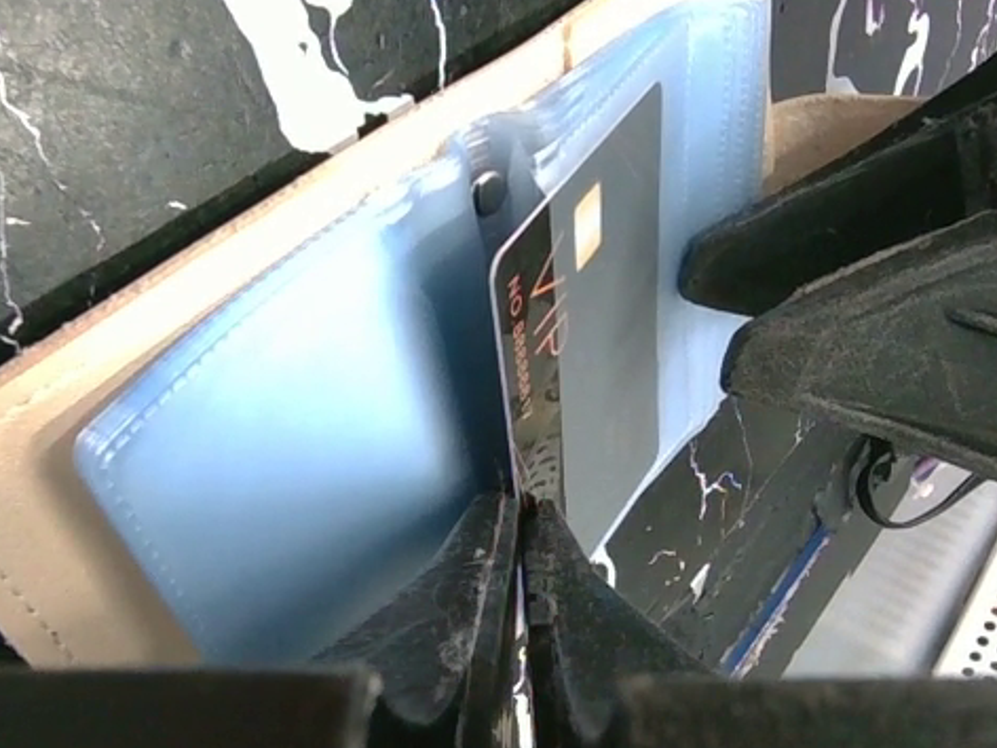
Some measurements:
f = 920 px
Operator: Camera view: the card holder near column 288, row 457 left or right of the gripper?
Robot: left
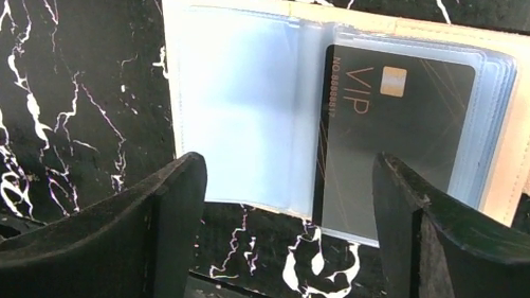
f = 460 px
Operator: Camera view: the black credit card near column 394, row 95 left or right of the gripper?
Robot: right
